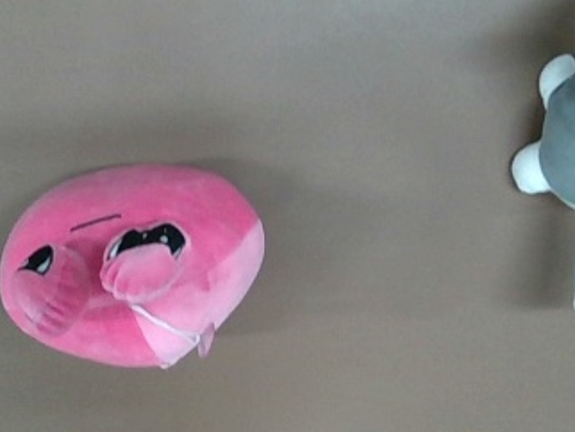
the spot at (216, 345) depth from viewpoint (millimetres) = 604
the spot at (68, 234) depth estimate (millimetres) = 438
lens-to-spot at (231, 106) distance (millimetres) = 551
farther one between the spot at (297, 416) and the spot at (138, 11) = spot at (297, 416)
